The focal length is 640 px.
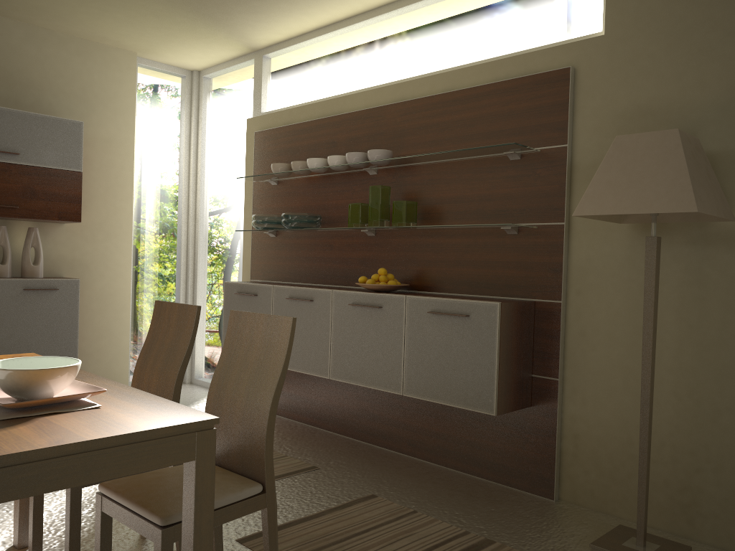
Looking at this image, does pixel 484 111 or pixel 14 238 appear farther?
pixel 14 238

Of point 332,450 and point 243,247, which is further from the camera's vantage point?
point 243,247

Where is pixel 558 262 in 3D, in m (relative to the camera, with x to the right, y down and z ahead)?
(0.99, -0.07, 3.32)

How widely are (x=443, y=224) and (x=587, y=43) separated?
125 cm

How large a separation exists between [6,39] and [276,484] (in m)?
3.96

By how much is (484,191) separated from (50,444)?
2762 mm

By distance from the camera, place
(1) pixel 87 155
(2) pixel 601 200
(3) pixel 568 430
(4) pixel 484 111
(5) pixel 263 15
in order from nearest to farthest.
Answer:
1. (2) pixel 601 200
2. (3) pixel 568 430
3. (4) pixel 484 111
4. (5) pixel 263 15
5. (1) pixel 87 155

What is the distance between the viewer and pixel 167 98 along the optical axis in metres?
5.93

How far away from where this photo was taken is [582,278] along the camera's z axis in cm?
326

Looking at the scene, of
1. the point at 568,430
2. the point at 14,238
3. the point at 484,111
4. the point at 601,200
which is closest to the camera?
the point at 601,200

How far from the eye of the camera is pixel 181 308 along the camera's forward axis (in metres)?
2.63

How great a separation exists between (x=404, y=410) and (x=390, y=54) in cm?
240

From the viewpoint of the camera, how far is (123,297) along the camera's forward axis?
18.3 ft

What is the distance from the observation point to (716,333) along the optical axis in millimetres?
2822

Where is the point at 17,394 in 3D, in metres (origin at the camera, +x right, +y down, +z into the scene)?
(-0.93, 0.32, 1.70)

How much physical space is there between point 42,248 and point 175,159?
1.50 metres

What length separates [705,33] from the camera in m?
2.87

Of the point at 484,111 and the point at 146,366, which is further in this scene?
the point at 484,111

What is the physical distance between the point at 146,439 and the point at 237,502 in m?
0.59

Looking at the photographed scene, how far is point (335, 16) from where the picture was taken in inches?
182

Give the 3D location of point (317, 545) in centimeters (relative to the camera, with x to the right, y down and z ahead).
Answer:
(-21, 115, 270)

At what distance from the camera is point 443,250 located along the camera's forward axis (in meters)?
3.84

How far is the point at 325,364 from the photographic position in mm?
4060
